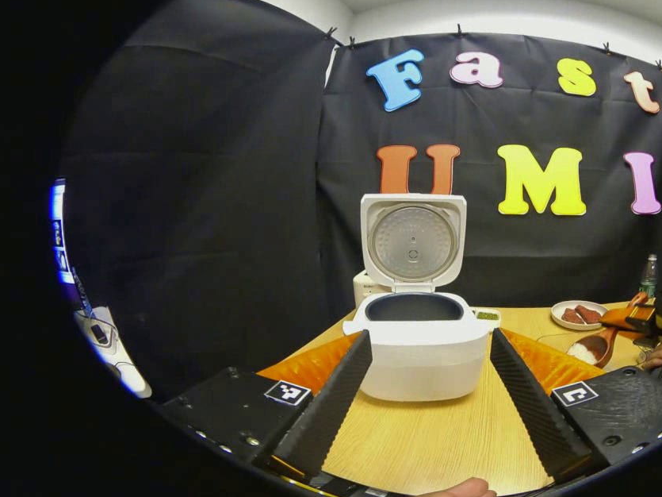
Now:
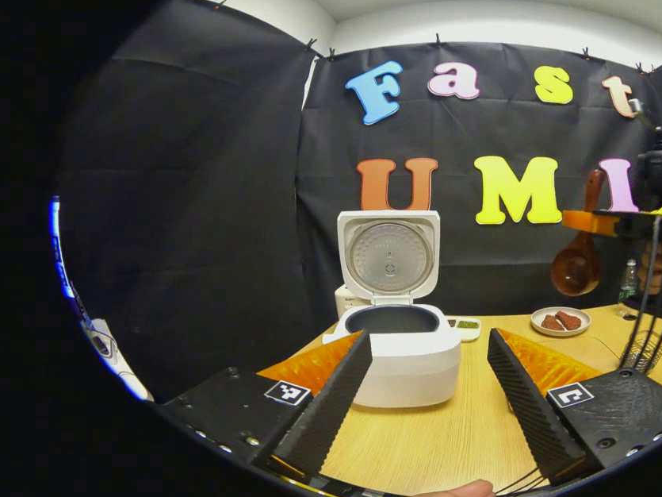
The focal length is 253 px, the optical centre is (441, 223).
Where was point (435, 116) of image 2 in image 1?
[458, 103]
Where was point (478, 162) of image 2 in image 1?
[501, 150]
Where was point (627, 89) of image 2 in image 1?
[648, 84]
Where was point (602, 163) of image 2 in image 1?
[626, 157]
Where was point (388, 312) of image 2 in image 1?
[410, 300]
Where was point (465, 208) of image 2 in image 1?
[488, 197]
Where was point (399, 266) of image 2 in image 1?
[423, 252]
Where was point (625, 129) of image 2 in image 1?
[647, 123]
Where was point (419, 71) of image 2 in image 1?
[440, 59]
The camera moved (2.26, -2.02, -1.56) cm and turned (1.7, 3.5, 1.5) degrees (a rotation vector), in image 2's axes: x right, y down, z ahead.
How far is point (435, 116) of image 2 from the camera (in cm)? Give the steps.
Match in image 1: (458, 103)
Lens distortion: too large to triangulate
Depth ~ 91.6 cm
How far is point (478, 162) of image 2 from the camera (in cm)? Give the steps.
Match in image 1: (501, 150)
Lens distortion: too large to triangulate
Depth ~ 90.6 cm
